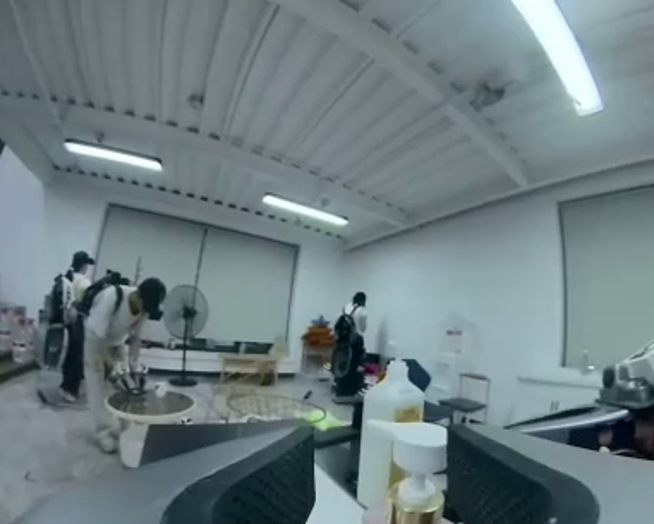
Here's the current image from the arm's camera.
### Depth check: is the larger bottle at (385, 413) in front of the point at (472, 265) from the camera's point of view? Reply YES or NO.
YES

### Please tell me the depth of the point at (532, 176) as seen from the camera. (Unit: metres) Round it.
Around 2.34 m.

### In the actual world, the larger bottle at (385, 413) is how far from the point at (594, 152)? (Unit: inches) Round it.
Best guess: 129 in.

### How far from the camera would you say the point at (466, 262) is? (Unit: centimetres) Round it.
315 cm, roughly.

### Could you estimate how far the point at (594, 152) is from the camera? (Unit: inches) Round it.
69 in from the camera.

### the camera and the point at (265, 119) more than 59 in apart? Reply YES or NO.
YES

